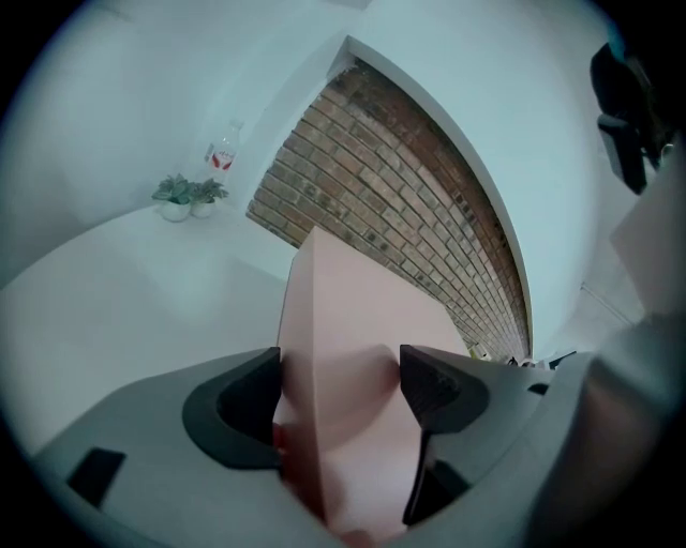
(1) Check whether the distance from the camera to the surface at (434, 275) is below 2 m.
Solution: Yes
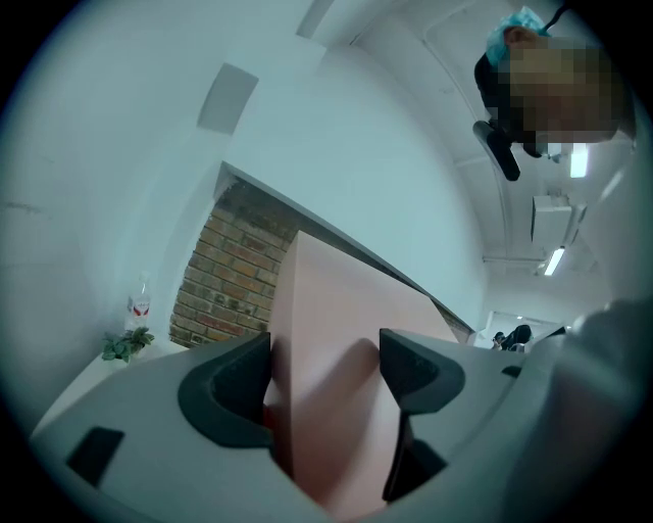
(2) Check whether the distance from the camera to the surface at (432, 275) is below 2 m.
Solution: Yes
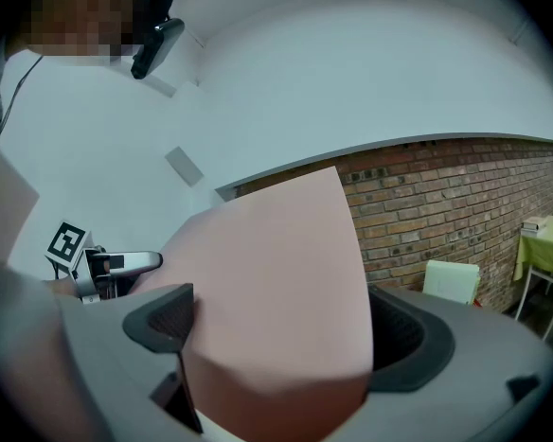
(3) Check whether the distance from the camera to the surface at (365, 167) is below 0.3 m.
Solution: No
